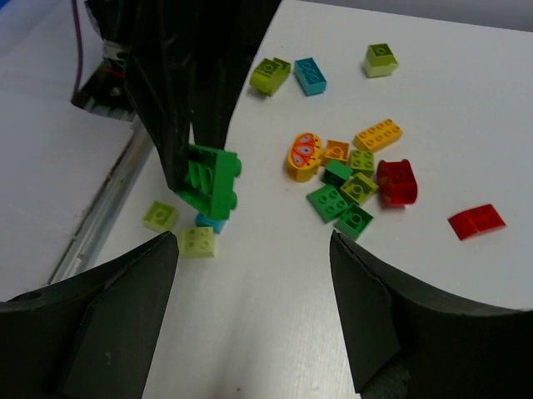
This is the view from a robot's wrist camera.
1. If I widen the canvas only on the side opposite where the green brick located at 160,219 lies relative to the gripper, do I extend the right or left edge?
right
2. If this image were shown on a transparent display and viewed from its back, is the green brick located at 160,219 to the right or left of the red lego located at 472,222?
right
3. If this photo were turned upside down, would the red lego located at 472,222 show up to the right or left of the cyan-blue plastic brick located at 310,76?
left
